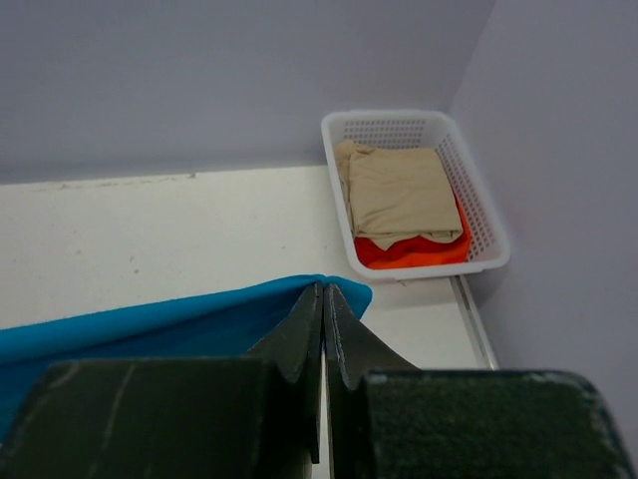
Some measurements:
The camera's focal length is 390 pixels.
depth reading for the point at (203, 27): 56.0 centimeters
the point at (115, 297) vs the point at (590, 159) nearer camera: the point at (590, 159)
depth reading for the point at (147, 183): 74.2 centimeters
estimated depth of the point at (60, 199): 70.7 centimeters
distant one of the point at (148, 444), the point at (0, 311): the point at (0, 311)
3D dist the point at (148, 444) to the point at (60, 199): 83.1 centimeters
